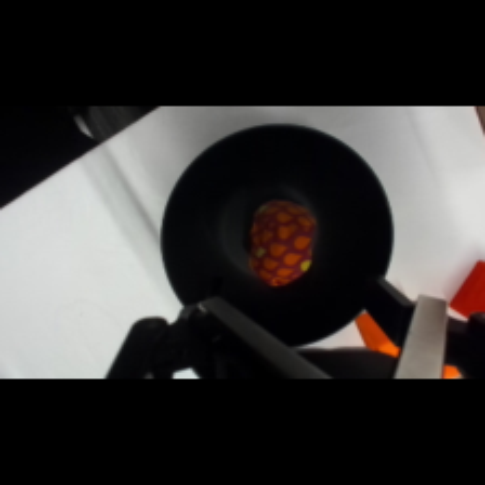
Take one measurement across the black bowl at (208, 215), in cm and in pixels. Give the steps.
True size ≈ 17.0 cm
Edge pixels: (176, 188), (386, 270)
Size in pixels = sqrt((386 - 176)^2 + (270 - 188)^2) = 225 px
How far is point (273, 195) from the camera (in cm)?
24.9
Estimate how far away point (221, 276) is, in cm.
25.5
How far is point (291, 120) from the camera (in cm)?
23.6
